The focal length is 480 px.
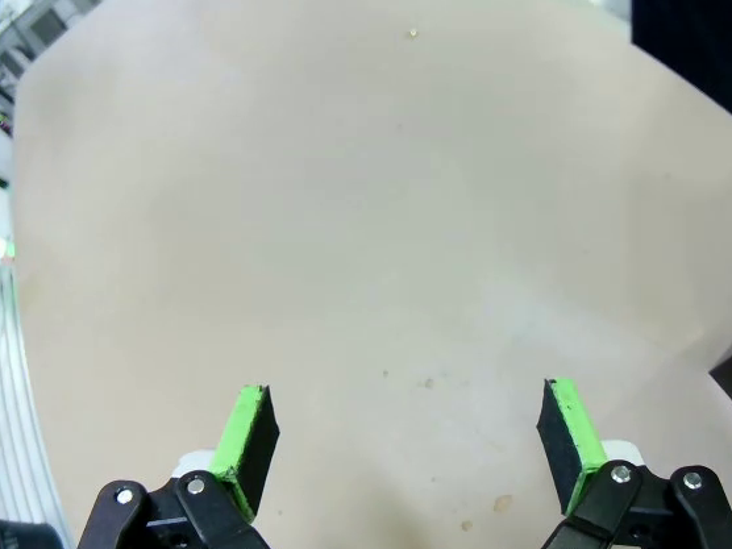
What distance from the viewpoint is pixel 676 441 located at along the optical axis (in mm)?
212

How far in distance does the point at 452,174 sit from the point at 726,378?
22.0cm

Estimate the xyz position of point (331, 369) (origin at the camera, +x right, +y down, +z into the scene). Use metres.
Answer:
(-0.021, 0.058, 0.288)

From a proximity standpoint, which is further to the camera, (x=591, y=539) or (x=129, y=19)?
(x=129, y=19)

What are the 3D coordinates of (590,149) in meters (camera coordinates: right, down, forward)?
(0.156, -0.087, 0.301)

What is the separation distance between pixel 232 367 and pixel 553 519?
0.218m

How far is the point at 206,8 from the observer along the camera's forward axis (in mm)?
542

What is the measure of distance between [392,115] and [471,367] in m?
0.206

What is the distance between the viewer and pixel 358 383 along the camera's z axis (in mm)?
279

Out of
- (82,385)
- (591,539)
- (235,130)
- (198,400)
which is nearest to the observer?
(591,539)

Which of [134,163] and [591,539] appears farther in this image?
[134,163]

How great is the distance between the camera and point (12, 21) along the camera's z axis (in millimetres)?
1413

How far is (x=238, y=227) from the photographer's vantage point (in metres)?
0.356

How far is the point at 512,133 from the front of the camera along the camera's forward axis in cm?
32.4

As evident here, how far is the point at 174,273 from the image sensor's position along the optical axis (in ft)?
1.170

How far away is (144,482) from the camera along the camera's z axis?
0.290 meters

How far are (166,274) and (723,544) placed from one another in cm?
37.6

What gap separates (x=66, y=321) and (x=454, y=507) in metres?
0.359

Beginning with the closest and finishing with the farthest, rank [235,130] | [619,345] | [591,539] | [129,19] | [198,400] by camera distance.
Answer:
[591,539] → [619,345] → [198,400] → [235,130] → [129,19]

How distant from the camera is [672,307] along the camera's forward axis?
0.796 ft

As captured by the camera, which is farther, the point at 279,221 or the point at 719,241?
the point at 279,221

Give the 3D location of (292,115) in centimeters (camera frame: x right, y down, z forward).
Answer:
(-6.3, -13.6, 39.4)

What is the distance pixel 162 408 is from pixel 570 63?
0.408 metres
